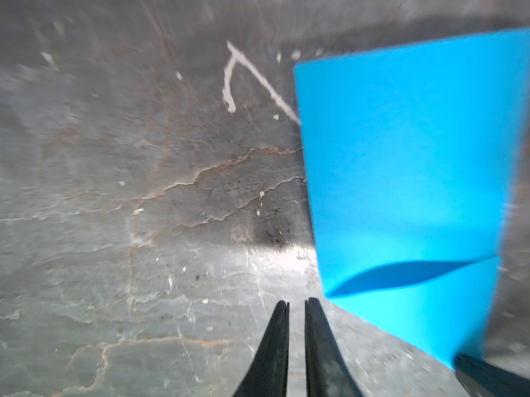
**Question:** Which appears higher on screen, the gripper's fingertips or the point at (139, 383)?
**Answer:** the gripper's fingertips

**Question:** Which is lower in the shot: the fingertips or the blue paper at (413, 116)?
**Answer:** the fingertips

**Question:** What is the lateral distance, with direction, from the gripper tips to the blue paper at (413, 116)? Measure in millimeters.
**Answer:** right 53 millimeters

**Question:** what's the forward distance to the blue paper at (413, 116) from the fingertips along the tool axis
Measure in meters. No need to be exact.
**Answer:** ~0.04 meters

